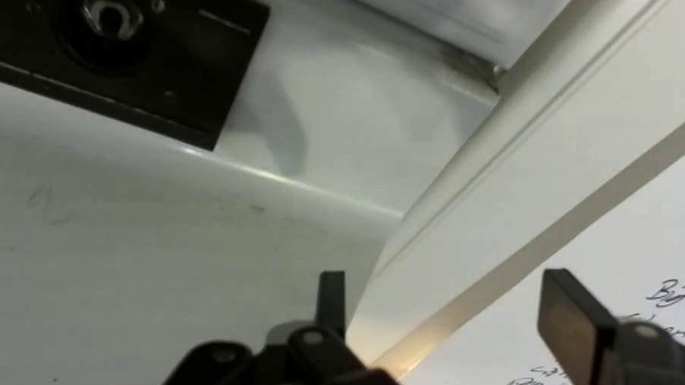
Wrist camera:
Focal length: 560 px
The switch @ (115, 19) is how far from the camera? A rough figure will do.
0.15 meters
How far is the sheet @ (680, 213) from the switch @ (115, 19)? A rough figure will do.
0.22 meters
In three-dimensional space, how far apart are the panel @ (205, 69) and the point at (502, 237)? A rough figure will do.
0.15 meters
